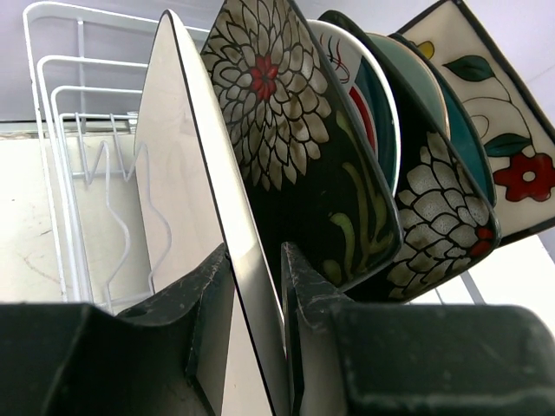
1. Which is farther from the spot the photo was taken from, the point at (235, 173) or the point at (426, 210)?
The point at (426, 210).
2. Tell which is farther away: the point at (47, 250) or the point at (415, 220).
The point at (47, 250).
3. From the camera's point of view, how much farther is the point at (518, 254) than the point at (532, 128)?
0.329 m.
